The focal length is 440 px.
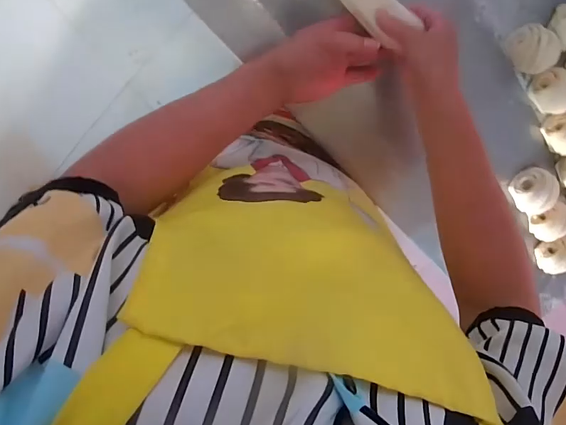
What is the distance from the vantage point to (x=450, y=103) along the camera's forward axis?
370 millimetres

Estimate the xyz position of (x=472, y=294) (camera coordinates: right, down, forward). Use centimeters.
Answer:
(17.6, 8.3, 38.4)

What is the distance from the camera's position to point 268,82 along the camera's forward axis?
39.3cm

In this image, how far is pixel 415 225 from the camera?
0.61m

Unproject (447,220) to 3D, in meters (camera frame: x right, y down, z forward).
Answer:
(0.153, 0.011, 0.392)

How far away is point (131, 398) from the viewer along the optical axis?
0.17 meters

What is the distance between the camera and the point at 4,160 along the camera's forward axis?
1.43 meters

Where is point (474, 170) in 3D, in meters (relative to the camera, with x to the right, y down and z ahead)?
(0.170, -0.033, 0.363)

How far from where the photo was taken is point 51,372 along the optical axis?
15.9cm

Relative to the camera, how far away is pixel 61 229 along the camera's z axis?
0.25m

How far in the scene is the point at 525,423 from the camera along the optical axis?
0.23 metres

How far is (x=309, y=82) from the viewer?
16.44 inches
